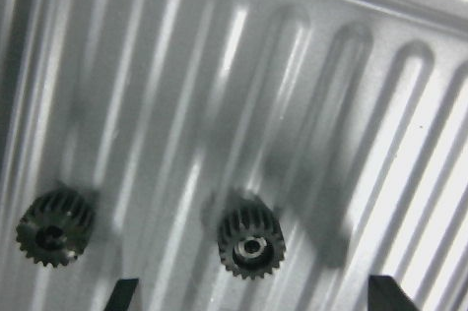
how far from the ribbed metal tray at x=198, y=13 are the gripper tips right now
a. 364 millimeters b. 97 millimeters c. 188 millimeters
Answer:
b
